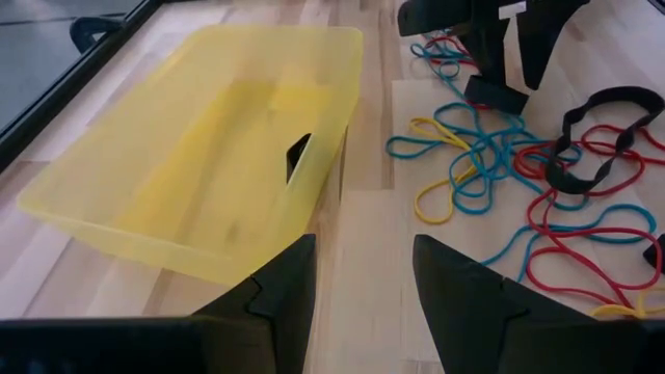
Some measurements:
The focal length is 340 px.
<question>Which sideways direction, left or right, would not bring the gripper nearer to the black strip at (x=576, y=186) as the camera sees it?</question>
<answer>left</answer>
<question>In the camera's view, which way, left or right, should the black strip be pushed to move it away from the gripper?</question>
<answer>right</answer>
